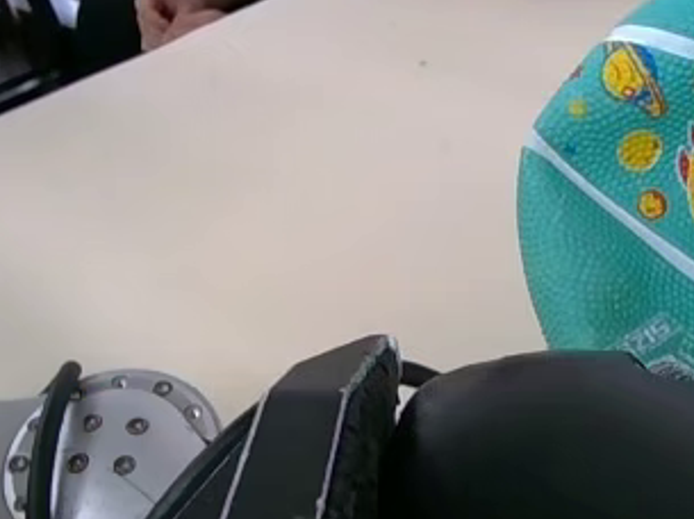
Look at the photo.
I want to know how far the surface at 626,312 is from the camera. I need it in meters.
Roughly 0.236 meters from the viewpoint.
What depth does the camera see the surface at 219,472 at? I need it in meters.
The camera is 0.068 meters from the surface at 219,472.
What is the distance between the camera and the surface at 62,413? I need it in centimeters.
Approximately 25.4 centimeters.
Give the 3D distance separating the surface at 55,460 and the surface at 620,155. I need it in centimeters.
Estimated: 17.6 centimeters.
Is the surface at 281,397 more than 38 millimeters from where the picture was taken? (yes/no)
yes
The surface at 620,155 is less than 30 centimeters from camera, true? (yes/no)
yes
